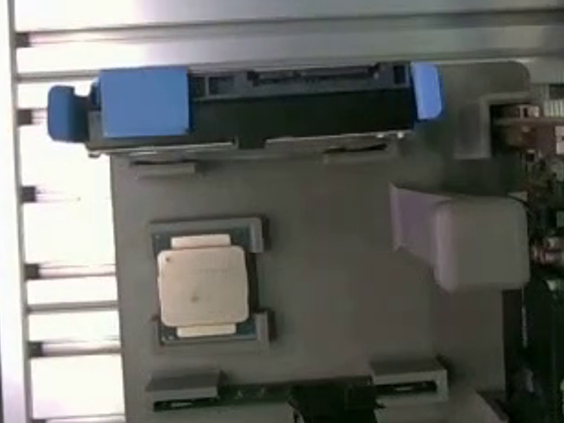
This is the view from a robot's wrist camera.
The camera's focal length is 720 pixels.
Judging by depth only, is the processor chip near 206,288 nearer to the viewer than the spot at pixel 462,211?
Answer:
No
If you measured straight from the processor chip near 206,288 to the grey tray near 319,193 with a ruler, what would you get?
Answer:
7.3 cm
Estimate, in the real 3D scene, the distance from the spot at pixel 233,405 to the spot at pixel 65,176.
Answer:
14.5 cm
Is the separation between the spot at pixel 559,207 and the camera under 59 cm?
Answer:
Yes
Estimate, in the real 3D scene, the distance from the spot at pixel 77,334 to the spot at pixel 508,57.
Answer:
26.6 cm
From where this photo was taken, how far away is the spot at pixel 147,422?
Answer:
37.6 cm
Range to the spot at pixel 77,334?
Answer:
38.0 cm
